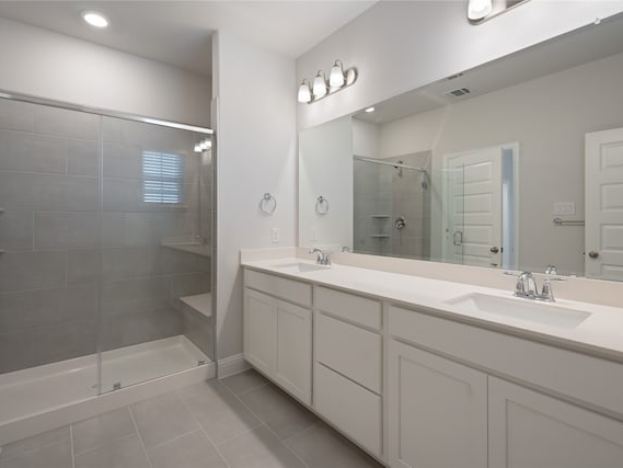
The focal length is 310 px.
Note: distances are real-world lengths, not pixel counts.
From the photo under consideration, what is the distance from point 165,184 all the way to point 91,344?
1.38m

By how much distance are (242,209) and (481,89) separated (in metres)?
1.76

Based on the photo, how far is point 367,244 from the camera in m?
2.21

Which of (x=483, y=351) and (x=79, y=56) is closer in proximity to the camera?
(x=483, y=351)

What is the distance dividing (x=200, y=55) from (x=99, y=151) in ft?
3.93

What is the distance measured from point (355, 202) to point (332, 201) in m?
0.25

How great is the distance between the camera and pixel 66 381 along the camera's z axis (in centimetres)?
224

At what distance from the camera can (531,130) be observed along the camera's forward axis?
4.58 ft

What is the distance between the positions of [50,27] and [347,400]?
10.4ft

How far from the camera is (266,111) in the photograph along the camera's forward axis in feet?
8.43

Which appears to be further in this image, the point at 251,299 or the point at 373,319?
the point at 251,299

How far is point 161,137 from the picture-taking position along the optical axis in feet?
7.55

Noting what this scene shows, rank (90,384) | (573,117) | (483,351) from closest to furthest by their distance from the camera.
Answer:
(483,351)
(573,117)
(90,384)

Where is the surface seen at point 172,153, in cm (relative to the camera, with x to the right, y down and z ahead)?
(-106, -61, 236)

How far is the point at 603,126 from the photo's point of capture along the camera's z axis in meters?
1.21

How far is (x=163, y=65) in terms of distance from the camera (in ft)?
9.09

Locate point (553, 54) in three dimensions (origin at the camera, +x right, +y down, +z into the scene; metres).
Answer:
(1.04, -0.77, 1.31)

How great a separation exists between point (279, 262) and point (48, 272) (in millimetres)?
1686

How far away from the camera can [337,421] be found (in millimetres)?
1562

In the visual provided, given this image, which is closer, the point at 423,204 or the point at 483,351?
the point at 483,351

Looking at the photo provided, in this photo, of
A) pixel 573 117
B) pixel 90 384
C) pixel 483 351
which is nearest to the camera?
pixel 483 351

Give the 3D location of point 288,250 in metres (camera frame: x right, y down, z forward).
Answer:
(-0.20, 0.14, 2.70)

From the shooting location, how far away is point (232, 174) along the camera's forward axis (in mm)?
2394
